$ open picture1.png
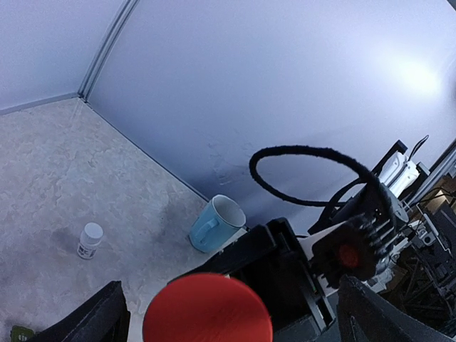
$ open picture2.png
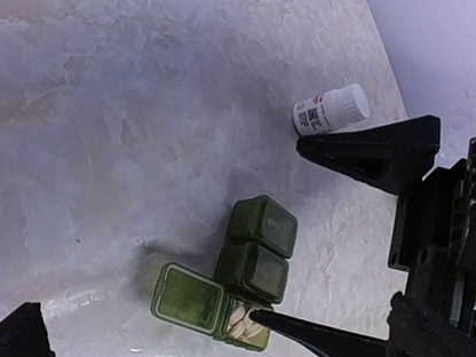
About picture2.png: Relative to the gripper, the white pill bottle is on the right.
